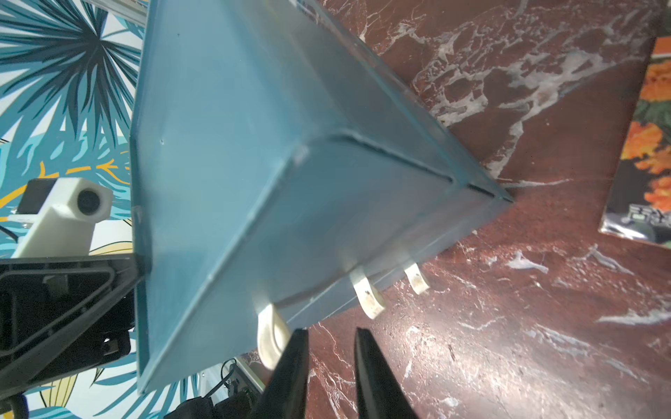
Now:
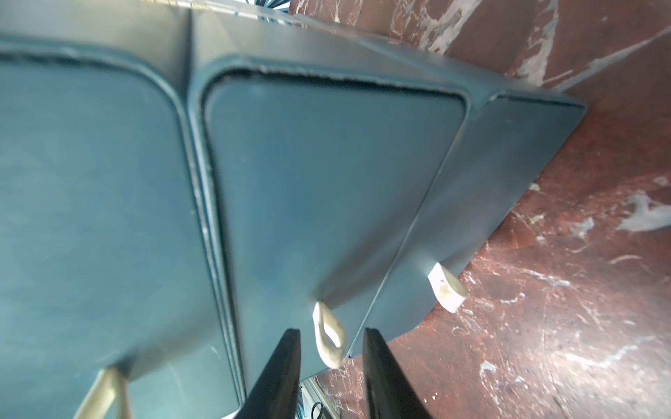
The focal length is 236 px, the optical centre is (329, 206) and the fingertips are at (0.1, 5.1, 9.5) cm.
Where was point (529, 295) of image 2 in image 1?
[453, 290]
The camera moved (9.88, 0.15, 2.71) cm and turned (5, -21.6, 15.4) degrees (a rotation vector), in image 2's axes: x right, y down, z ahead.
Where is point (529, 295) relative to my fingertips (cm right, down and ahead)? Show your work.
In image 1: (453, 290)
Lens distortion: small
Corrected for the turn = (453, 290) rotated by (-5, 21.6, -15.4) degrees = (646, 285)
Disparity in x = 646 - 529 = 117 px
Pixels from centre = 646 - 329 = 317 px
Depth = (focal length * move right - pixels from centre * move ahead) / disparity = (236 * 9.88 - 317 * 2.71) / 117 = (2331.68 - 859.07) / 117 = 1472.61 / 117 = 12.6 cm
Right of the camera: about 10.7 cm
Down from the camera: about 4.5 cm
Offset = (right, down, depth) - fingertips = (10.7, 4.5, 12.6) - (0.1, 5.1, 9.5) = (10.6, -0.6, 3.1) cm
Is that point where the fingertips would close? no
